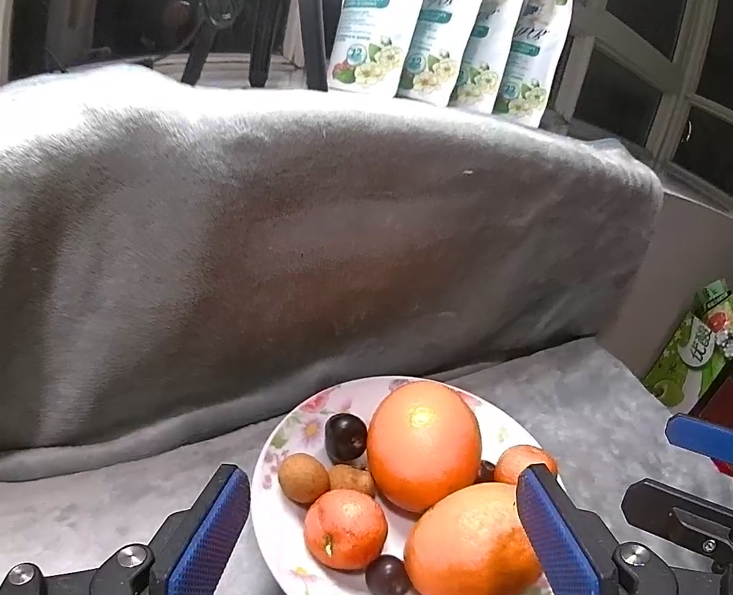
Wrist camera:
How far does the point at (183, 593) lie from the point of view of this shot?

6.3 centimetres

Find the depth of the point at (597, 381).

35.0 centimetres

Can you tell me whether the point at (396, 591) or the point at (567, 60) is closer to the camera?

The point at (396, 591)

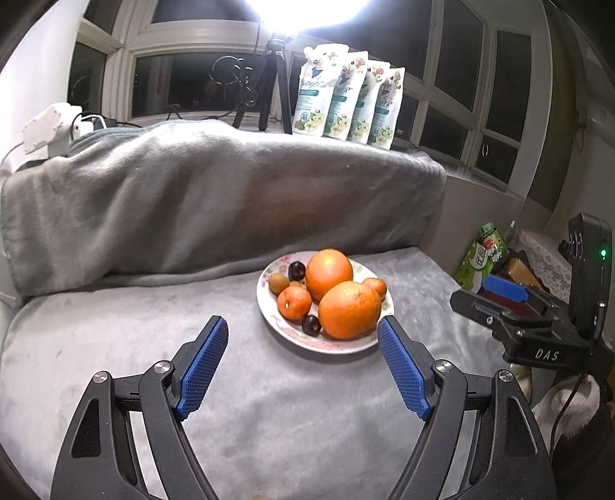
How far does the point at (366, 69) lie from the point of view of this shot?

37.8 centimetres

Find the depth of the point at (255, 155).

26.5 centimetres

Can you tell me whether the point at (496, 278) or the point at (167, 85) is closer to the camera?

The point at (496, 278)

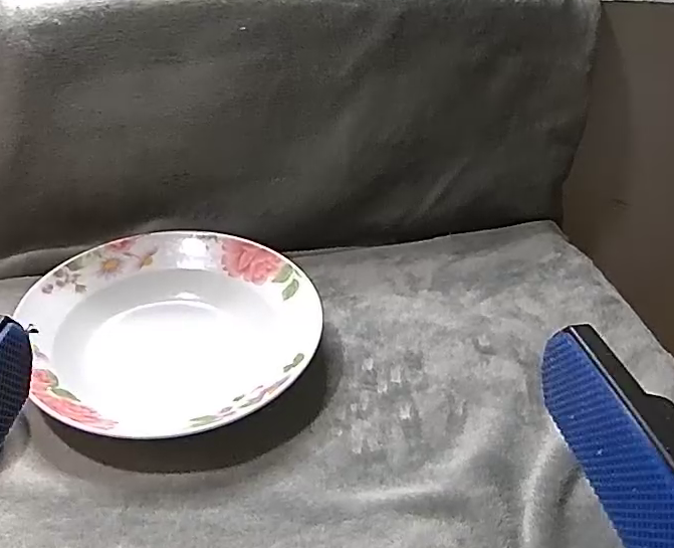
How far does the point at (260, 156) lie from the point of view of this shot?

41.4 centimetres

Find the depth of the point at (353, 235).

46.0 centimetres

Can you tell me whether the point at (394, 154) or the point at (589, 411) is closer to the camera?

The point at (589, 411)

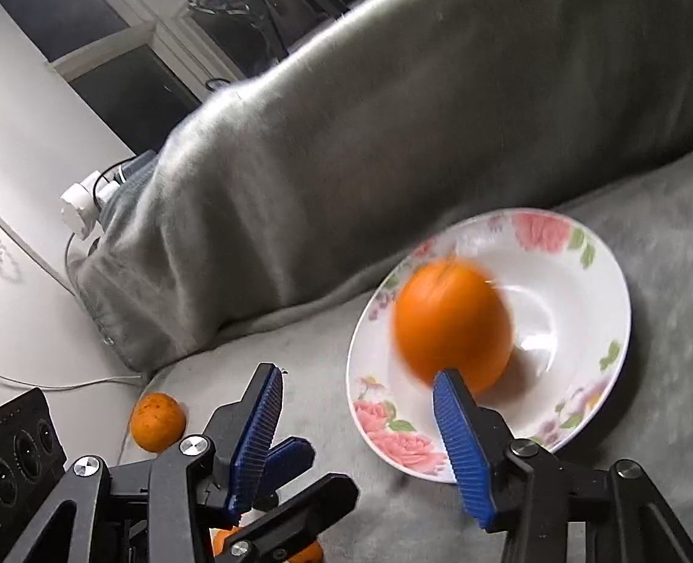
How far does the point at (60, 434) lie from the point of view of this shot?

38.6 centimetres

Find the depth of the point at (652, 223).

18.2 centimetres

Can you tell me whether the point at (230, 440) or the point at (158, 385) is closer to the camera?

The point at (230, 440)

